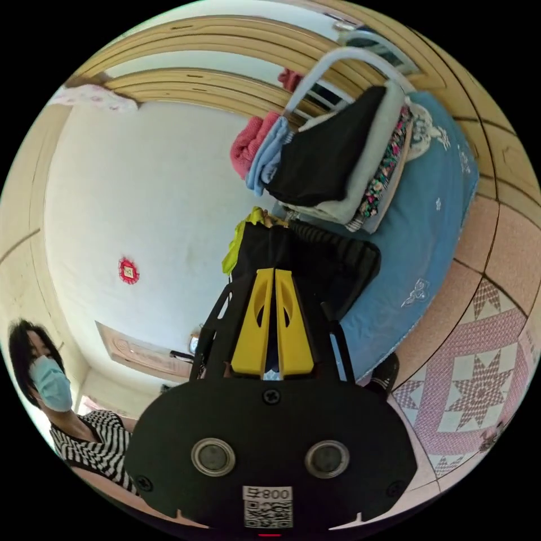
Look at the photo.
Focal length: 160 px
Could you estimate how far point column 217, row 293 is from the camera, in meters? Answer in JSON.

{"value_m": 1.65}

